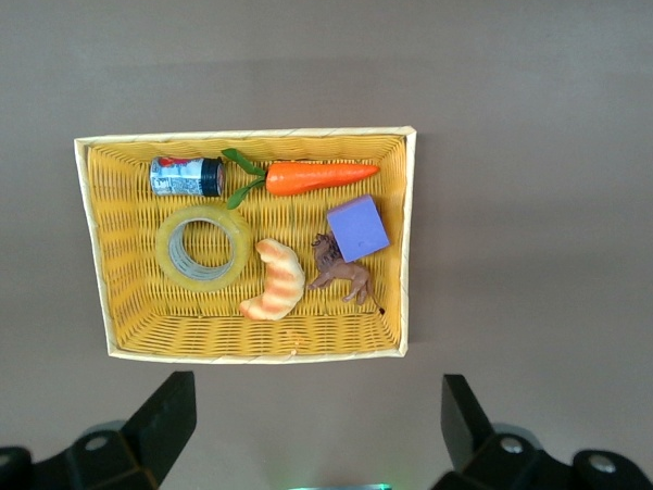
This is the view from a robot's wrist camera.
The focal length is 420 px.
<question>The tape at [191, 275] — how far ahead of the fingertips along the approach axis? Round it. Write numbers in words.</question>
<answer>Thirty-seven centimetres.</answer>
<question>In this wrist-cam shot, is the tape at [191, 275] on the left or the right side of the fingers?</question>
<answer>Left.</answer>
